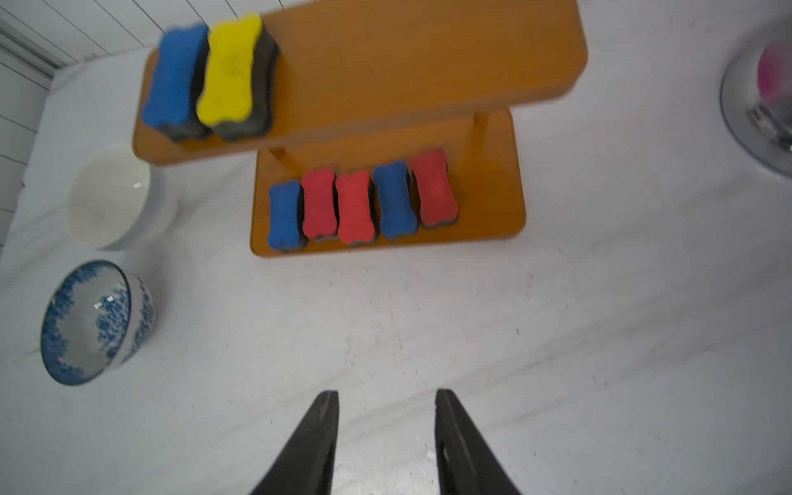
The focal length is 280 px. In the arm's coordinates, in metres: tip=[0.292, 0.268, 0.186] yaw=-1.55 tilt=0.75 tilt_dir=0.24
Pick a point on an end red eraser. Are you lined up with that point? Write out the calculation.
End red eraser: at (320, 224)
Going straight down, the gripper lands at: (424, 356)
Error right in the image ≈ -0.100 m
Error up in the image ≈ 0.120 m
Image right, in the arm's axes = (cos(yaw), sin(yaw)) = (cos(-1.55), sin(-1.55)) = (0.021, -1.000)
Image up, in the arm's axes = (-sin(yaw), cos(yaw)) = (1.000, 0.021)
Move = error right × image right + error up × image up = -0.100 × (0.021, -1.000) + 0.120 × (1.000, 0.021) = (0.118, 0.103) m
Goal = tip + move = (0.292, 0.268) + (0.118, 0.103) = (0.410, 0.371) m
Distance to move = √(0.118² + 0.103²) = 0.157 m
Lined up (within 0.02 m)? 0.157 ≥ 0.02, so no
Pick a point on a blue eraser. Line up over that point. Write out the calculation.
Blue eraser: at (392, 177)
Going straight down, the gripper lands at: (424, 356)
Error right in the image ≈ -0.025 m
Error up in the image ≈ 0.160 m
Image right, in the arm's axes = (cos(yaw), sin(yaw)) = (cos(-1.55), sin(-1.55)) = (0.021, -1.000)
Image up, in the arm's axes = (-sin(yaw), cos(yaw)) = (1.000, 0.021)
Move = error right × image right + error up × image up = -0.025 × (0.021, -1.000) + 0.160 × (1.000, 0.021) = (0.159, 0.028) m
Goal = tip + move = (0.292, 0.268) + (0.159, 0.028) = (0.451, 0.296) m
Distance to move = √(0.159² + 0.028²) = 0.161 m
Already lined up (within 0.02 m)? 0.161 ≥ 0.02, so no
